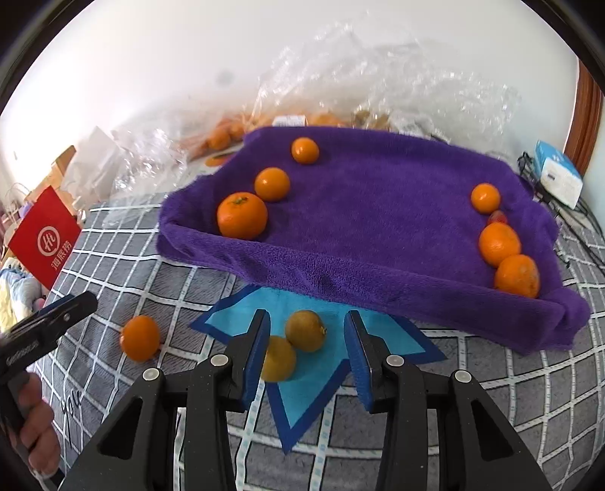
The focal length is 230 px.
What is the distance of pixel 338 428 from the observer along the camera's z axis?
0.104 meters

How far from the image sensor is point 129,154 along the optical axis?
27.4 centimetres

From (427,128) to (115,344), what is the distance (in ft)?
1.394

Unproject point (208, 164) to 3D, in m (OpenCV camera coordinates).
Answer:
(-0.150, -0.142, 0.312)

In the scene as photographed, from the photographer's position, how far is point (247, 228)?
0.581ft

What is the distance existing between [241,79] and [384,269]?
436mm

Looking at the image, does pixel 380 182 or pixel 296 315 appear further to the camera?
pixel 380 182

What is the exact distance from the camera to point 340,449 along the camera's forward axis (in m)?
0.095

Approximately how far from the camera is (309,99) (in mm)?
306

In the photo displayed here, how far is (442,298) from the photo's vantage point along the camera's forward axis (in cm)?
11.5

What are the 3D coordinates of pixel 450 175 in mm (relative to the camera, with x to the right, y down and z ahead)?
(169, -96, 225)

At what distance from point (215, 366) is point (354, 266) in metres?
0.087

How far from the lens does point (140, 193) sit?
10.41 inches

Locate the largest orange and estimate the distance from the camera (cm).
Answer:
[242,215], 17.3 cm

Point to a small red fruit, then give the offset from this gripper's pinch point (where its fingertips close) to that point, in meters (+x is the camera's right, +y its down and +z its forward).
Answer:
[498, 217], offset (0.173, -0.073, 0.028)

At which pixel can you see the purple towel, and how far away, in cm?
[378,211], 20.0 cm

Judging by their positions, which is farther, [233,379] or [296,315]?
[296,315]

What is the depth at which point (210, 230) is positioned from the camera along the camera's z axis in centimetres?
19.1

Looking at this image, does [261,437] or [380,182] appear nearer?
[261,437]

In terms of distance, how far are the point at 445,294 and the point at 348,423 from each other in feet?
0.298
